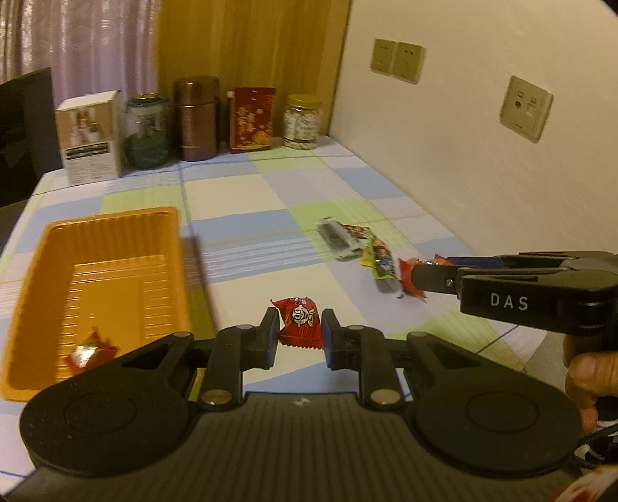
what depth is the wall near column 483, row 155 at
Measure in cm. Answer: 43.0 cm
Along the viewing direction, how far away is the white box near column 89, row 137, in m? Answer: 0.451 m
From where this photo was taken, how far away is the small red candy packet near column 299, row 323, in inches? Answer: 5.7 in
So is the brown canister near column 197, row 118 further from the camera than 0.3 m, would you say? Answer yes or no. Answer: yes
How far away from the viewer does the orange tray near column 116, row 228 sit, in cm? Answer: 34.7 cm
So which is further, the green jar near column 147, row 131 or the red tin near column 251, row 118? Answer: the red tin
